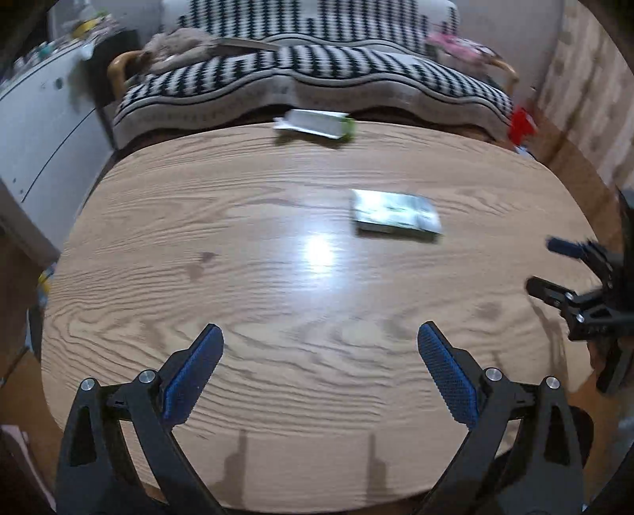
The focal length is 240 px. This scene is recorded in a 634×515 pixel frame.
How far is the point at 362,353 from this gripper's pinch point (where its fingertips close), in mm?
90

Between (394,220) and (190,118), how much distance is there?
0.738 m

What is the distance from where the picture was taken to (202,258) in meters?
0.239

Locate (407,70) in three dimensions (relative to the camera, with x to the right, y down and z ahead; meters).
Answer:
(0.311, -0.650, 0.621)

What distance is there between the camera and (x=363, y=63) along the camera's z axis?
23.90 inches

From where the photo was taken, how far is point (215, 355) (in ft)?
0.336

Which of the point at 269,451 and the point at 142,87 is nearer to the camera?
the point at 269,451

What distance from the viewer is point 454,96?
2.144ft

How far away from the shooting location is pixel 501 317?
0.214 m

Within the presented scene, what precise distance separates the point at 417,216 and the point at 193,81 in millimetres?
766

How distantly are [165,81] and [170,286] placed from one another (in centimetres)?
78.2

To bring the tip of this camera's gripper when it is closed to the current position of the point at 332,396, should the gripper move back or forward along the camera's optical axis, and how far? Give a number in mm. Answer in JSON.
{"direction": "forward", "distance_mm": 46}

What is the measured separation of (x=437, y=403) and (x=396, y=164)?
31.9 cm

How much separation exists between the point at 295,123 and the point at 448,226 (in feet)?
0.940

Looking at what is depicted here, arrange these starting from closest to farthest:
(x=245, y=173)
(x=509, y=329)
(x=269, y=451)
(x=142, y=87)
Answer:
(x=269, y=451) < (x=509, y=329) < (x=245, y=173) < (x=142, y=87)

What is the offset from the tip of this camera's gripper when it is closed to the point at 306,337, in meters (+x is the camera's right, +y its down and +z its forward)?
(-0.010, 0.034, 0.073)

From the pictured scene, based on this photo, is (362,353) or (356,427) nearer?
(356,427)

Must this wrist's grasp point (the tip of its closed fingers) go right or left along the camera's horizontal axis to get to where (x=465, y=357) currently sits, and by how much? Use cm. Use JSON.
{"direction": "right", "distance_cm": 5.7}

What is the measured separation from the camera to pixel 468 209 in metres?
0.298

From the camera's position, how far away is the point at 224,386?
175 mm

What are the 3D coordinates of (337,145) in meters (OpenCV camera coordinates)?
(0.030, -0.176, 0.355)

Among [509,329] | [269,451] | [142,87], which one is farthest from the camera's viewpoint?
[142,87]

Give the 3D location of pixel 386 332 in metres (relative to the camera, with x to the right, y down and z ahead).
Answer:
(0.061, 0.068, 0.207)

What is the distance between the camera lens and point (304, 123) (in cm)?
35.6

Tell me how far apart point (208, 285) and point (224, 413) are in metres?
0.123

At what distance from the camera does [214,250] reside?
0.244 m

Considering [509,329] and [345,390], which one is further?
[509,329]
